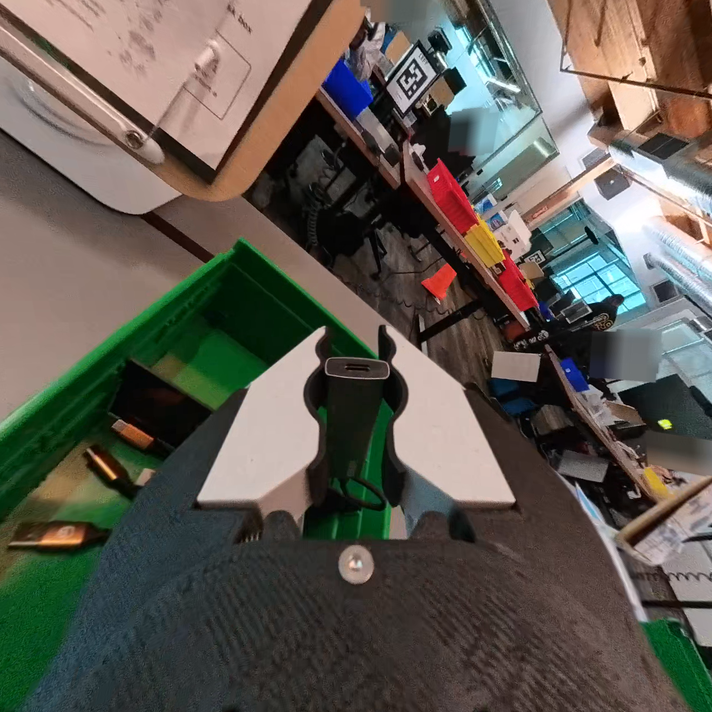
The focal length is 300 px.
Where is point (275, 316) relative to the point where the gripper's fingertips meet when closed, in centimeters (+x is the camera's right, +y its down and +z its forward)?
(-8.1, -2.5, 15.0)

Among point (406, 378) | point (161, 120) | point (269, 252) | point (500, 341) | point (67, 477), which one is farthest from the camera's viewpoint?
point (500, 341)

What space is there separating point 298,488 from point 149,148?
0.285 metres

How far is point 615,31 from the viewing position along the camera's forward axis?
13.313 ft

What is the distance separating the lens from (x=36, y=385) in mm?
199

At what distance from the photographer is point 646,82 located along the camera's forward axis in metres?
4.008

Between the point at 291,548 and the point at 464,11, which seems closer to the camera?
the point at 291,548

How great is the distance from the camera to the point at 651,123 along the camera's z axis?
452.4cm

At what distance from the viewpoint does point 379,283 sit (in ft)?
8.096

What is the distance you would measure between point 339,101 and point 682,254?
659.7 centimetres

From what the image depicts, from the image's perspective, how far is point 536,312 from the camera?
14.530ft

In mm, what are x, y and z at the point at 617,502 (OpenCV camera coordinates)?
(3042, 1704, 3478)

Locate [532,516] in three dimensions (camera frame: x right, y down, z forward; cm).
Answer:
(3.6, 3.2, 6.1)

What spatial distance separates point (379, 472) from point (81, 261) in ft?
1.033

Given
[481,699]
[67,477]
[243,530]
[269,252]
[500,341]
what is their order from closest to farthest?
[481,699], [243,530], [67,477], [269,252], [500,341]

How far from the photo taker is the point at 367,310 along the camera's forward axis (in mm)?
584

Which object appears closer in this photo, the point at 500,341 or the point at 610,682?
the point at 610,682

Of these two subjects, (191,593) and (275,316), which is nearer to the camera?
(191,593)

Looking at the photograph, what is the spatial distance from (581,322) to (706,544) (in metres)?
3.783

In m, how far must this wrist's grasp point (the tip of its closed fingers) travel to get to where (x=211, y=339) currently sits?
0.214

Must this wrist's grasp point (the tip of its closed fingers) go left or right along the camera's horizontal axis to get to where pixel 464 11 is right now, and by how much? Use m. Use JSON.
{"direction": "right", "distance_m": 1.752}

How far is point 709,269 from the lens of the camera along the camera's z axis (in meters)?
4.555

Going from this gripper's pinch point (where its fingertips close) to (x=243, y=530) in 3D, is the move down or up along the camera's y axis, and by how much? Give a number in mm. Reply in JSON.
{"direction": "down", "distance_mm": 49}

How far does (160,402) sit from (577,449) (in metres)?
4.440

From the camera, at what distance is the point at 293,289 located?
28.2 centimetres

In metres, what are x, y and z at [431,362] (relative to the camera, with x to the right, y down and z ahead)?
(0.027, 0.002, 0.106)

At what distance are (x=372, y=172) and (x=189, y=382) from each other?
4.773ft
